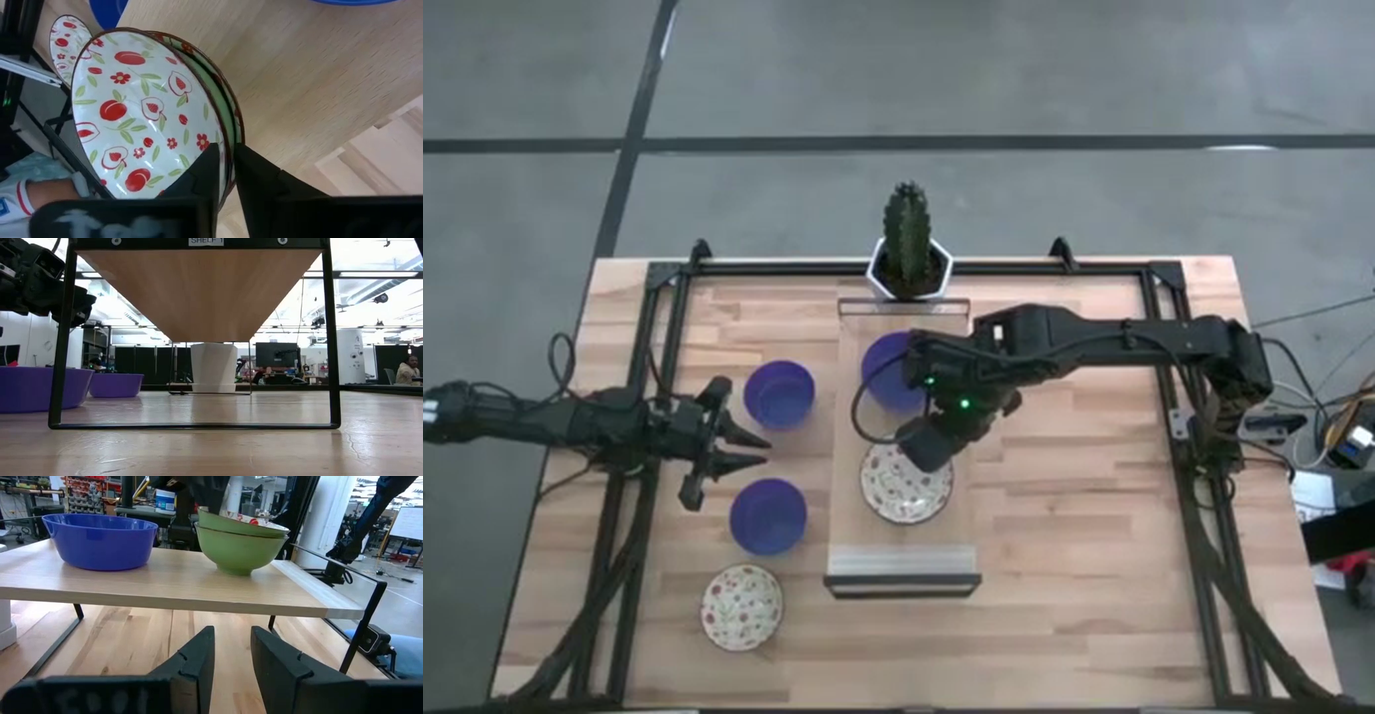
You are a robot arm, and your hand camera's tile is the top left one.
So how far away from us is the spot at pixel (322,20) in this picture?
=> The spot at pixel (322,20) sits about 13.6 centimeters away.
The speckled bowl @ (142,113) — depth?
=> Estimated at 15.7 centimeters.
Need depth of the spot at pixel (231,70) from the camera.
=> That's 17.0 centimeters.
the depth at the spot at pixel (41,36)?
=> It's 48.8 centimeters away.
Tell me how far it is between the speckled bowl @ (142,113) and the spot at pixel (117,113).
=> Just about 1.9 centimeters.
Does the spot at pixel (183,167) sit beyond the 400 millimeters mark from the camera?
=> No
